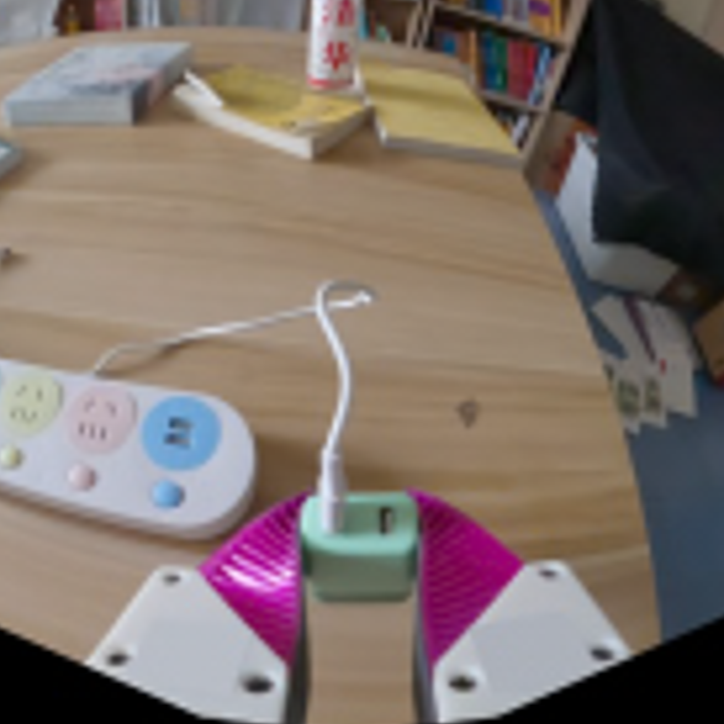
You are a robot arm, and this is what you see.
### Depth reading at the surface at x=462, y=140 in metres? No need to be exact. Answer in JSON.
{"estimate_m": 0.5}

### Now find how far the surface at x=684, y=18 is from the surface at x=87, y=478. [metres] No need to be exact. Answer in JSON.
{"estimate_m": 2.7}

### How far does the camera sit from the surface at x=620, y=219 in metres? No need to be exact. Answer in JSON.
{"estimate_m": 1.4}

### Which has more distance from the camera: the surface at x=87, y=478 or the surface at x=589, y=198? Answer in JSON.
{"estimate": "surface at x=589, y=198"}

